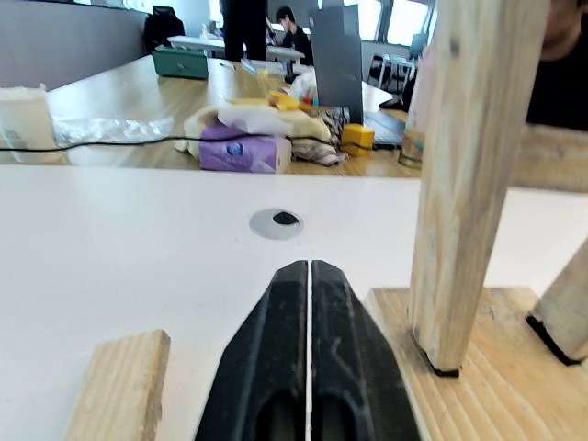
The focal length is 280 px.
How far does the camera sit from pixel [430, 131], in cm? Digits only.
11.3
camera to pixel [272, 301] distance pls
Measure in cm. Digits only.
7.0
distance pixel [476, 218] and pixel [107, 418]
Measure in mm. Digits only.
186
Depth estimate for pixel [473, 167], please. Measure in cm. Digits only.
10.3
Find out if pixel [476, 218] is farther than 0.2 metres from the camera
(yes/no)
No.
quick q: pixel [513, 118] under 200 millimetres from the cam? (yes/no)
Yes.
